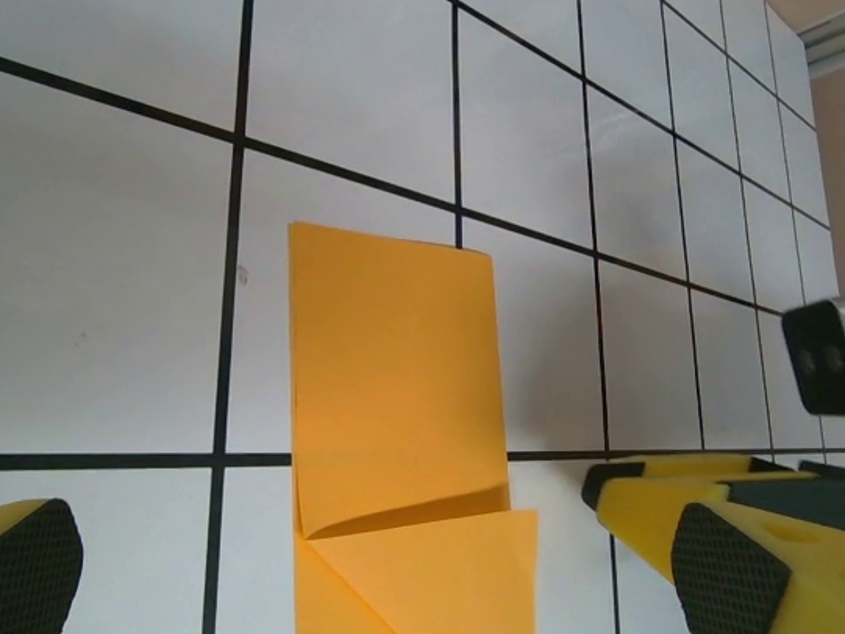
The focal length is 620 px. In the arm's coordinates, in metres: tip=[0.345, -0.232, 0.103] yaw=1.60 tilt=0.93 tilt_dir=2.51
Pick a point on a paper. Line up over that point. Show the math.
Paper: pixel (417, 558)
Spot straight below the gripper: (152, 493)
Gap right in the picture ~ 0.095 m
Gap up in the picture ~ -0.026 m
Picture right, in the arm's axes = (cos(yaw), sin(yaw)) = (cos(1.60), sin(1.60)) = (-0.029, 1.000)
Picture up, in the arm's axes = (-sin(yaw), cos(yaw)) = (-1.000, -0.029)
Move = gap right * picture right + gap up * picture up = 0.095 * (-0.029, 1.000) + (-0.026) * (-1.000, -0.029) = (0.023, 0.096) m
New position = tip + move = (0.345, -0.232) + (0.023, 0.096) = (0.368, -0.136) m
Distance to move = sqrt(0.023**2 + 0.096**2) = 0.099 m
Lined up to begin with (within 0.02 m)? 0.099 >= 0.02, so no
